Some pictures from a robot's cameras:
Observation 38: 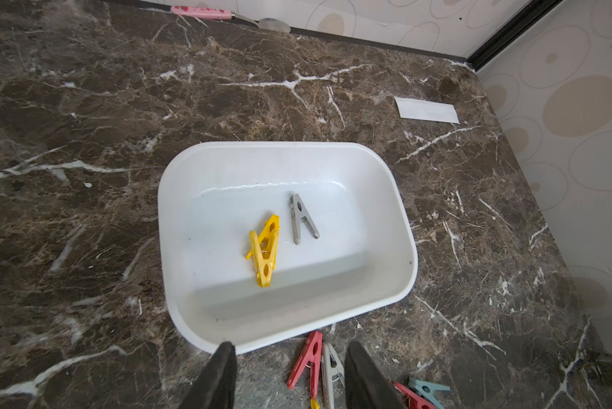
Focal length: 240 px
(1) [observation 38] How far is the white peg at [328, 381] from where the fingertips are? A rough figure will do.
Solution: 18 centimetres
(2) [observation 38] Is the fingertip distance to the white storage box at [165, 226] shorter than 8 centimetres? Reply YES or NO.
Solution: NO
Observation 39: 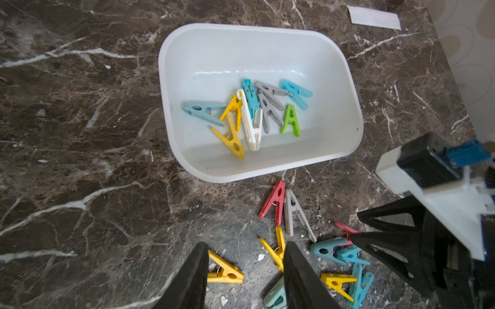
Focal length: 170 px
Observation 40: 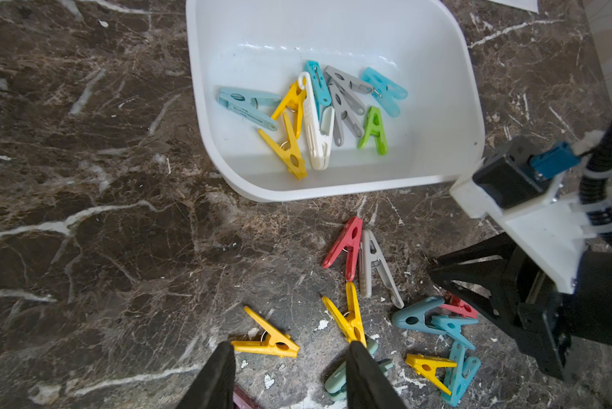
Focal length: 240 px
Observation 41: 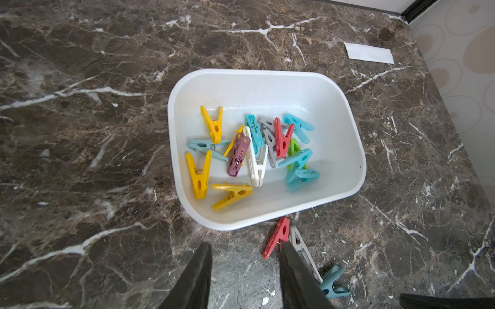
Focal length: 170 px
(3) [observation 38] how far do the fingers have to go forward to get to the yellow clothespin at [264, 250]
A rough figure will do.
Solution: 15 centimetres
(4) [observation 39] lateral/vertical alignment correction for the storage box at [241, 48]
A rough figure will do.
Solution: Left: 0 centimetres / up: 10 centimetres
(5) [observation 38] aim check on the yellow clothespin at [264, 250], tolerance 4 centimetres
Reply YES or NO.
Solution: NO
